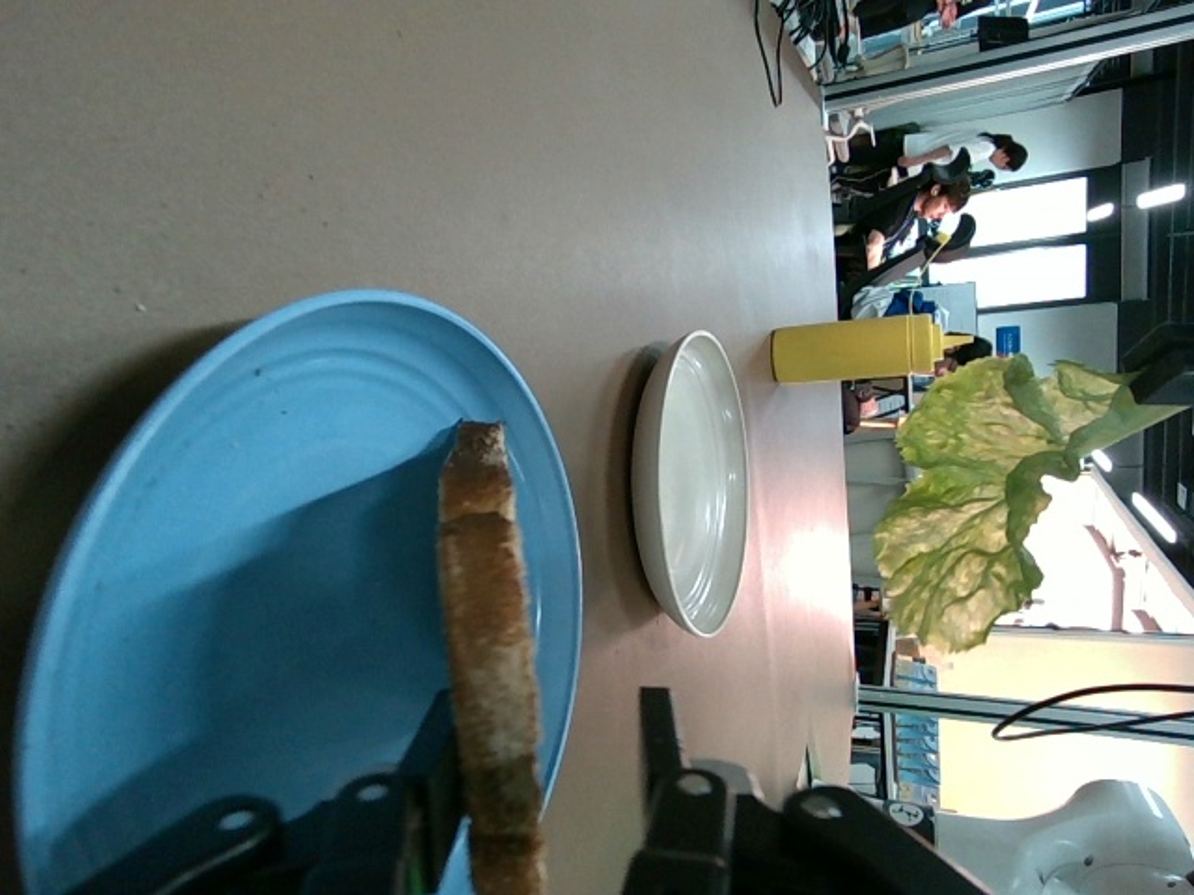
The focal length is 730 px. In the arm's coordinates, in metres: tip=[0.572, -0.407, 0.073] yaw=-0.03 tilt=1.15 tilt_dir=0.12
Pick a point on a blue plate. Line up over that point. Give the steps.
Blue plate: at (237, 638)
Going straight down, the gripper lands at: (326, 696)
Gap right in the image ≈ -0.028 m
Gap up in the image ≈ 0.020 m
Image right, in the arm's axes = (cos(yaw), sin(yaw)) = (cos(-0.03), sin(-0.03)) = (1.000, -0.030)
Image up, in the arm's axes = (-sin(yaw), cos(yaw)) = (0.030, 1.000)
Move = gap right × image right + gap up × image up = -0.028 × (1.000, -0.030) + 0.020 × (0.030, 1.000) = (-0.027, 0.021) m
Target = tip + move = (0.572, -0.407) + (-0.027, 0.021) = (0.545, -0.386) m
Length of the move = √((-0.027)² + 0.021²) = 0.034 m
Lined up to begin with (within 0.02 m)? 0.034 ≥ 0.02, so no
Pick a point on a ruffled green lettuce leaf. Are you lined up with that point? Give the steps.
Ruffled green lettuce leaf: at (993, 427)
Going straight down, the gripper lands at: (326, 696)
Gap right in the image ≈ 0.377 m
Gap up in the image ≈ 0.088 m
Image right, in the arm's axes = (cos(yaw), sin(yaw)) = (cos(-0.03), sin(-0.03)) = (1.000, -0.030)
Image up, in the arm's axes = (-sin(yaw), cos(yaw)) = (0.030, 1.000)
Move = gap right × image right + gap up × image up = 0.377 × (1.000, -0.030) + 0.088 × (0.030, 1.000) = (0.380, 0.077) m
Target = tip + move = (0.572, -0.407) + (0.380, 0.077) = (0.952, -0.330) m
Length of the move = √(0.380² + 0.077²) = 0.388 m
Lined up (within 0.02 m)? 0.388 ≥ 0.02, so no
